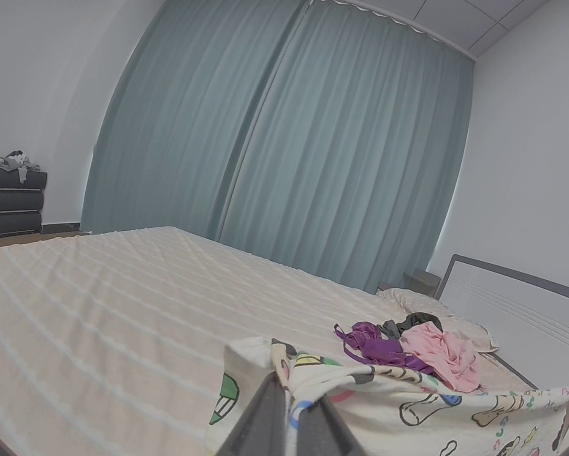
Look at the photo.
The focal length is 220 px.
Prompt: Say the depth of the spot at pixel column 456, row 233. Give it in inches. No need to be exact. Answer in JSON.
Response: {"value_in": 55}

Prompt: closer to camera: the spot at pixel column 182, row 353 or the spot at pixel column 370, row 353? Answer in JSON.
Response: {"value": "spot at pixel column 182, row 353"}

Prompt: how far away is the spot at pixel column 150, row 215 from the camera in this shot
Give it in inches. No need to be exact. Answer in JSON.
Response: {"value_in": 68}

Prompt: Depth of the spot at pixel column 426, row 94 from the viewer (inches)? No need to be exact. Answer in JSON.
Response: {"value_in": 62}

